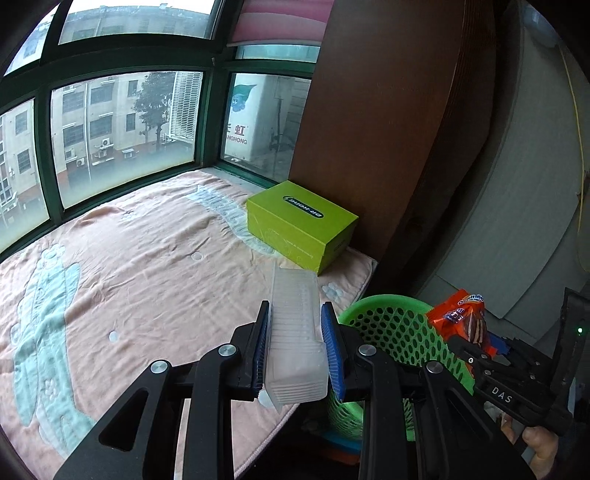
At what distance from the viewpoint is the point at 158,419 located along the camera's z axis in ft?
0.14

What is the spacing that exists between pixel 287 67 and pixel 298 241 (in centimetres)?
54.5

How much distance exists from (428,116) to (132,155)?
0.84 metres

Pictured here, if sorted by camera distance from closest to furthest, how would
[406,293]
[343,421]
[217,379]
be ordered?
[217,379] < [343,421] < [406,293]

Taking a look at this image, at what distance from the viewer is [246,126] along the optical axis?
0.92 meters

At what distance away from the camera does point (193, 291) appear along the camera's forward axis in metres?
0.36

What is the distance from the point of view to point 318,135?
0.47m

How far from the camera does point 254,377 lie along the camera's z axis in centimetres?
6.8

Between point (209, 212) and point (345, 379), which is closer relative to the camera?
point (345, 379)

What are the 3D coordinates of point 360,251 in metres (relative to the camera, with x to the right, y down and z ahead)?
(0.163, -0.001, 0.549)

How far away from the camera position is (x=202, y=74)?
1.941ft

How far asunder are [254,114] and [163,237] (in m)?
0.73

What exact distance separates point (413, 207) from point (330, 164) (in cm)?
21.4

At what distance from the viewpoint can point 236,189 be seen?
27.36 inches

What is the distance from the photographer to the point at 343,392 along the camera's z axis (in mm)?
63

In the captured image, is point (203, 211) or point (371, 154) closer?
point (371, 154)

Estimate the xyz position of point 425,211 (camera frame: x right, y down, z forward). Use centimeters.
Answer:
(45.9, -14.2, 69.4)

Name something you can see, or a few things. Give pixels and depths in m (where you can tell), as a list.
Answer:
- lime green box [299,229]: 0.420 m
- clear plastic tray [295,325]
- brown wooden panel [387,129]: 0.385 m
- pink blanket [140,266]: 0.373 m
- green basket [391,325]: 0.417 m
